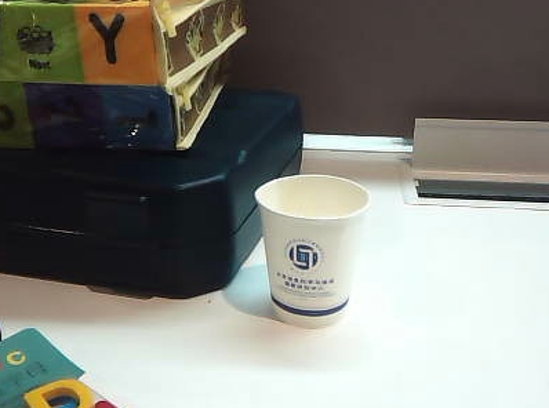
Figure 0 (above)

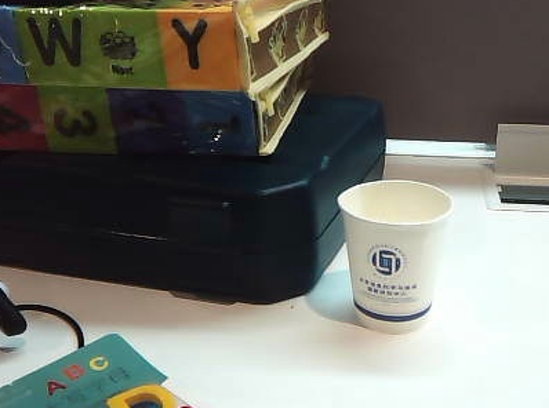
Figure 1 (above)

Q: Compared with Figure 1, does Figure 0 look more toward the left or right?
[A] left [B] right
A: B
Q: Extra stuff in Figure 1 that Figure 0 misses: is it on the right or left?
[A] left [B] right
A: A
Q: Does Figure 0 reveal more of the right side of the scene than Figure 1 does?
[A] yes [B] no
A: A
